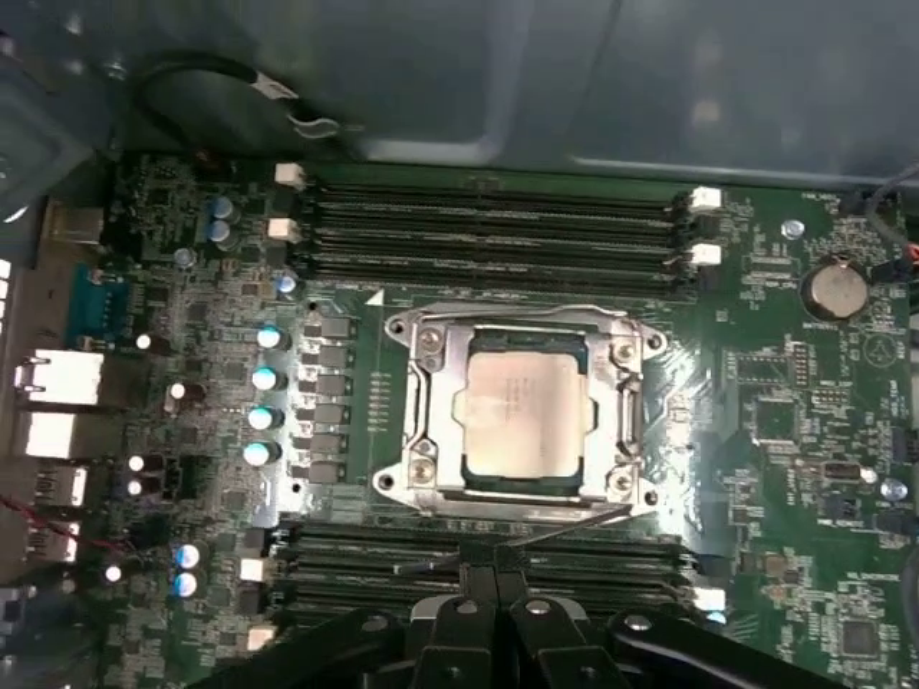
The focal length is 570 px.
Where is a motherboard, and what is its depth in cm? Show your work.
Position in the image: (407, 359)
Edge pixels: (125, 421), (909, 421)
Size in pixels = 909 − 125 = 784 px
Physical size ≈ 28.9 cm
Distance from the camera = focal length × physical size ÷ size in pixels = 570 × 28.9 ÷ 784 = 21.0 cm
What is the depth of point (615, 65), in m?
0.156
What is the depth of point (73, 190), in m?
0.198
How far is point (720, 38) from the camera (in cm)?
14.2
